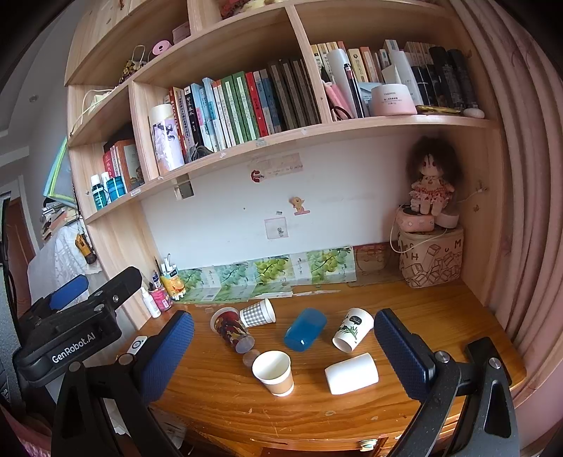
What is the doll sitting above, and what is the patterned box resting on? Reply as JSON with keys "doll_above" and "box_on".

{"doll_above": "patterned box", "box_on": "wooden desk"}

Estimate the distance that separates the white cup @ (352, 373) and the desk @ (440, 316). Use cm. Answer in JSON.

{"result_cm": 29.5}

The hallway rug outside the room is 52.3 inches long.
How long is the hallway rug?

The hallway rug is 52.3 inches long.

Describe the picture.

A robot gripper reaches toward a wooden desk with several cups lying or standing on it, below shelves full of books and beside a doll and a pink curtain.

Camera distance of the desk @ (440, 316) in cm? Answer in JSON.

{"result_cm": 42.7}

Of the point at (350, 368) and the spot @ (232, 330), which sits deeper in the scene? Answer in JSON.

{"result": "spot @ (232, 330)"}

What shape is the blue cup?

Roughly cylindrical

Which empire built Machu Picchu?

Machu Picchu was built by the Inca Empire.

